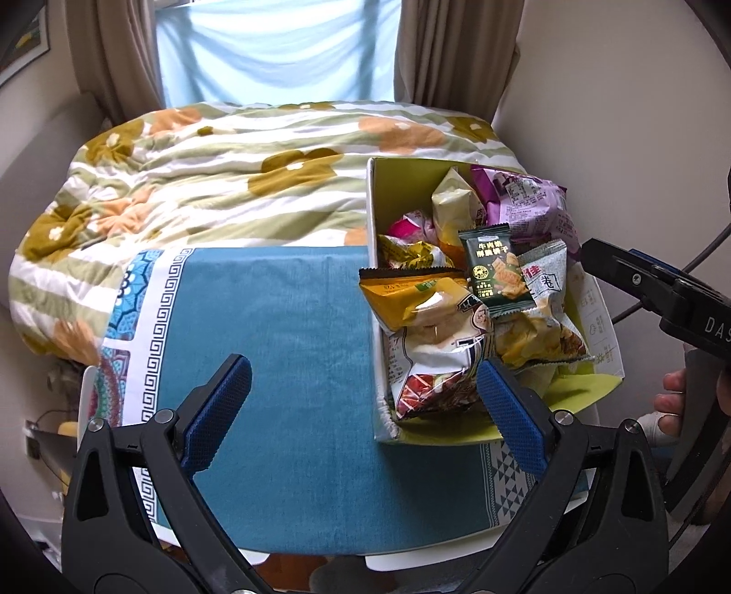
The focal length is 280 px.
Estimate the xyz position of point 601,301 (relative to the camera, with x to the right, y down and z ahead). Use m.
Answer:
(0.266, 0.024, 0.232)

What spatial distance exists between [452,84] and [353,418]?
4.723 feet

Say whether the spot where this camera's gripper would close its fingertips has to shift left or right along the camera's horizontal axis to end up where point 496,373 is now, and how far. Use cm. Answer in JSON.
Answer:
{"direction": "right", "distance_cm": 5.6}

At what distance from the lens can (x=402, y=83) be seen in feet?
3.417

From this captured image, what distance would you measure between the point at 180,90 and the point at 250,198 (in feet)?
3.305

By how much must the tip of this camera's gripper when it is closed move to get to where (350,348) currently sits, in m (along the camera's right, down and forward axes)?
(-0.017, 0.047, 0.199)

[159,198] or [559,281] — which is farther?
[159,198]

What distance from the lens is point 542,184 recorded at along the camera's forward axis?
26.0 cm

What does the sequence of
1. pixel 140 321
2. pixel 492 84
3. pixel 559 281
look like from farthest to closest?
pixel 492 84 > pixel 140 321 > pixel 559 281

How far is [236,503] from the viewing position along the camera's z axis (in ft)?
0.702

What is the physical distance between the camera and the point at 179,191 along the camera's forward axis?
74.2cm

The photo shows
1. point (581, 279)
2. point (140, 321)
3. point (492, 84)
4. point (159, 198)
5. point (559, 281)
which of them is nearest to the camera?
point (559, 281)

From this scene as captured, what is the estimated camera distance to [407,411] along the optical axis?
16.4cm

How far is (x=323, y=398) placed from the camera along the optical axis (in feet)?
0.969

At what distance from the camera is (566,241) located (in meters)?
0.262

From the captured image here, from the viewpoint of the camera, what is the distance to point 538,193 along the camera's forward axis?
259 mm

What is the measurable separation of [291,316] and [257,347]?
0.060 metres

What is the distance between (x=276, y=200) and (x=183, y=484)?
73.8cm

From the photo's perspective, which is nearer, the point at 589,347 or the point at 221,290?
the point at 589,347

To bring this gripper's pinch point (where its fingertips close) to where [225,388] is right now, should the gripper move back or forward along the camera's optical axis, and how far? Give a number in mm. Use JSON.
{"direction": "back", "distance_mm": 40}

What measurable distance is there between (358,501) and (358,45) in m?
1.532

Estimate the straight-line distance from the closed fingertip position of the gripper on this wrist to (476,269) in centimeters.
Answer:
14.7

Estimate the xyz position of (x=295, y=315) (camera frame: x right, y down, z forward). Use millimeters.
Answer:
(-89, 44, 350)

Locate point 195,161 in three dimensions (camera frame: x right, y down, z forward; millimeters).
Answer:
(-599, -421, 792)

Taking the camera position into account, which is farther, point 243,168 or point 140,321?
point 243,168

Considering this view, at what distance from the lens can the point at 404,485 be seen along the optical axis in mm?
243

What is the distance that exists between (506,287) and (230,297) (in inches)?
13.33
